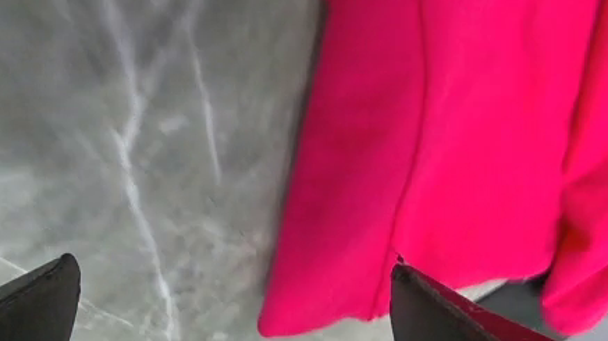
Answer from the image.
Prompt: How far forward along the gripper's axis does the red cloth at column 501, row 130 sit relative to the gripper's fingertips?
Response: 3.5 inches.

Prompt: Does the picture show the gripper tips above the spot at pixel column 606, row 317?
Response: Yes.

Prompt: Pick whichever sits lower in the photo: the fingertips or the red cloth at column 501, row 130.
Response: The fingertips.

